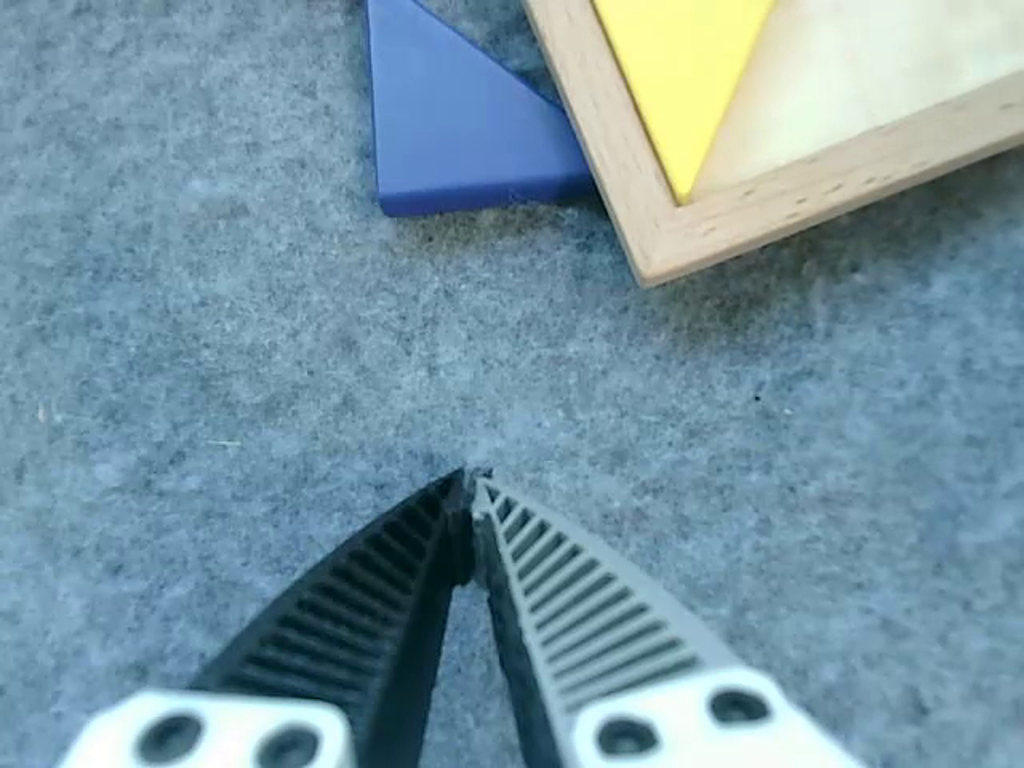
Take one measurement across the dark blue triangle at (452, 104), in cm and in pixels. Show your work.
Physical span ≈ 3.2 cm
Endpoints: (372, 110), (546, 97)
Apparent span = √((546 − 372)² + (110 − 97)²) = 174 px
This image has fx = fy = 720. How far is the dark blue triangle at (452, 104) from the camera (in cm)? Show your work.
Depth = focal length × physical span / apparent span = 720 × 3.2 / 174 = 13.2 cm
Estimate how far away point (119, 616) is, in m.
0.146
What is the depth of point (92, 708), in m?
0.146
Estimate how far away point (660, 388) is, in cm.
12.9
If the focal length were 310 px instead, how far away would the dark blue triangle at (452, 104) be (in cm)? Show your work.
Depth = focal length × physical span / apparent span = 310 × 3.2 / 174 = 5.7 cm
